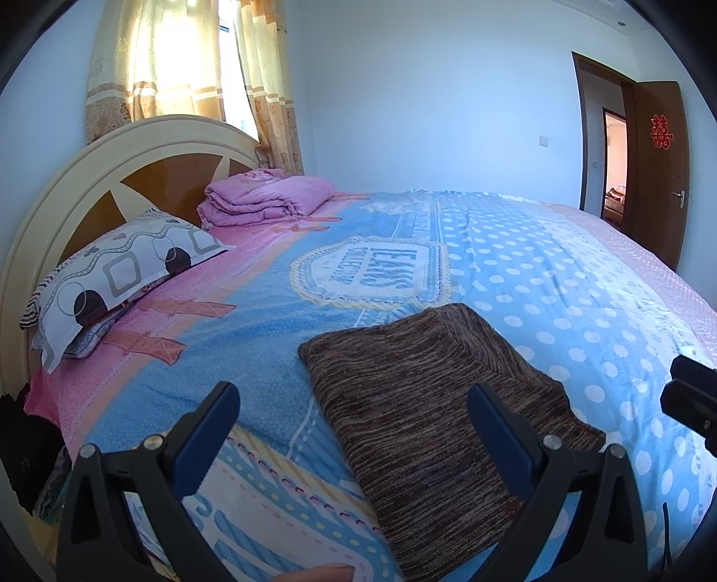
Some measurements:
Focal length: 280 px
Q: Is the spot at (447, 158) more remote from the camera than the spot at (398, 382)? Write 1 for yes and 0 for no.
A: 1
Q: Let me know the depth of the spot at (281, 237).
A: 748 mm.
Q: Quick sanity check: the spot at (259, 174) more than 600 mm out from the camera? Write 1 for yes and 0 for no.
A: 1
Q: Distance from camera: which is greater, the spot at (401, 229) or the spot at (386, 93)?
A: The spot at (386, 93).
